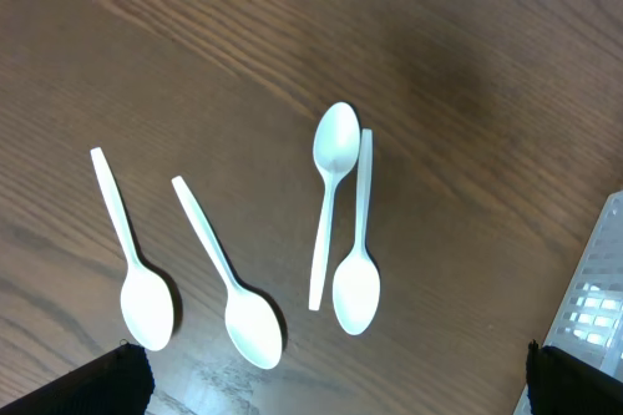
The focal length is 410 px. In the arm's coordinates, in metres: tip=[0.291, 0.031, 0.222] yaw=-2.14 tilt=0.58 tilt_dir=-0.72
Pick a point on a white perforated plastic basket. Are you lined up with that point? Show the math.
White perforated plastic basket: pixel (612, 318)
Spot straight below the gripper: (304, 301)
Offset right in the picture: about 0.208 m
Offset up in the picture: about -0.007 m
Picture right, in the arm's axes = (cos(yaw), sin(yaw)) = (cos(-2.14), sin(-2.14)) = (-0.539, -0.842)
Picture up, in the arm's axes = (-sin(yaw), cos(yaw)) = (0.842, -0.539)
Move = offset right * picture right + offset up * picture up = 0.208 * (-0.539, -0.842) + (-0.007) * (0.842, -0.539) = (-0.118, -0.171) m
Goal = tip + move = (0.291, 0.031) + (-0.118, -0.171) = (0.173, -0.140) m
Length of the move = sqrt((-0.118)^2 + (-0.171)^2) = 0.208 m
Lined up (within 0.02 m)? 0.208 >= 0.02, so no
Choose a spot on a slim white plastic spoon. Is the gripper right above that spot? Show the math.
Slim white plastic spoon: pixel (335, 150)
Spot straight below the gripper: (304, 301)
Offset right in the picture: about 0.024 m
Offset up in the picture: about 0.122 m
Picture right, in the arm's axes = (cos(yaw), sin(yaw)) = (cos(-2.14), sin(-2.14)) = (-0.539, -0.842)
Picture up, in the arm's axes = (-sin(yaw), cos(yaw)) = (0.842, -0.539)
Move = offset right * picture right + offset up * picture up = 0.024 * (-0.539, -0.842) + 0.122 * (0.842, -0.539) = (0.090, -0.086) m
Goal = tip + move = (0.291, 0.031) + (0.090, -0.086) = (0.381, -0.055) m
Length of the move = sqrt(0.090^2 + (-0.086)^2) = 0.124 m
Lined up (within 0.02 m)? 0.124 >= 0.02, so no
